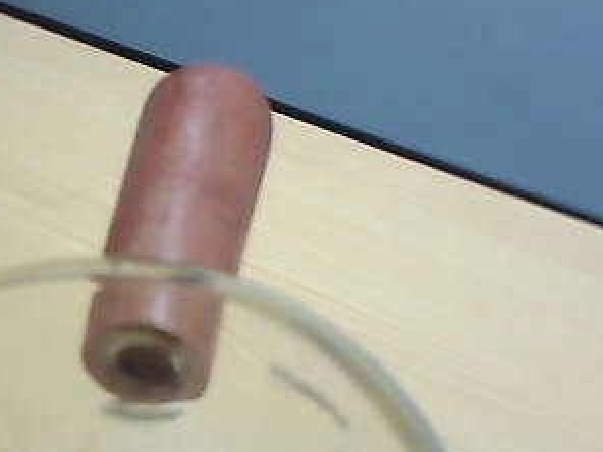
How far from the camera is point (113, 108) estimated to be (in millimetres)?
675

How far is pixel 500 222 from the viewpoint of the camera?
1.956ft

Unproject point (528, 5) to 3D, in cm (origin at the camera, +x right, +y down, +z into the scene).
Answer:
(40.3, -39.5, 169.2)

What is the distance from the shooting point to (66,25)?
246.3 cm

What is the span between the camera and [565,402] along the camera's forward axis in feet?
1.55

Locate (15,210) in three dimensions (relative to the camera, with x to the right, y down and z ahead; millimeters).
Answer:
(-177, -9, 561)

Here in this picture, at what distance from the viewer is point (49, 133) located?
0.64 metres

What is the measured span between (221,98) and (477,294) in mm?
440

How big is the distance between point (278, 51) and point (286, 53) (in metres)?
0.02

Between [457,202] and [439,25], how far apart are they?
1264mm

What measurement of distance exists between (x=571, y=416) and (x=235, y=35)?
176.5 cm

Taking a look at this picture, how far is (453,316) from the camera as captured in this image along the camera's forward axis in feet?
1.70

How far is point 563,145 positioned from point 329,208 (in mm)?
1304

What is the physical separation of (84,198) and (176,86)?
0.48 m

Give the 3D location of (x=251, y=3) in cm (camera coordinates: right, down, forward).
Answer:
(-11.1, -49.7, 204.7)

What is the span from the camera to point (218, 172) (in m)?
0.11

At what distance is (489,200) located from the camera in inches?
24.30

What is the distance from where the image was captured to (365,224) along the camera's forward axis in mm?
582
